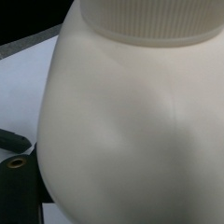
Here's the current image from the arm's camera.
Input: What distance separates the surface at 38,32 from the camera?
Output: 121.8 centimeters
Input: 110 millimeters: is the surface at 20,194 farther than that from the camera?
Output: No
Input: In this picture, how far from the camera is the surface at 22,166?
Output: 7.8 centimeters
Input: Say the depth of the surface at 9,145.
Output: 21.0 centimeters
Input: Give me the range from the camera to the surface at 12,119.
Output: 25.7 centimeters
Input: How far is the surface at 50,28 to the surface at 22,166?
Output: 134.4 centimeters
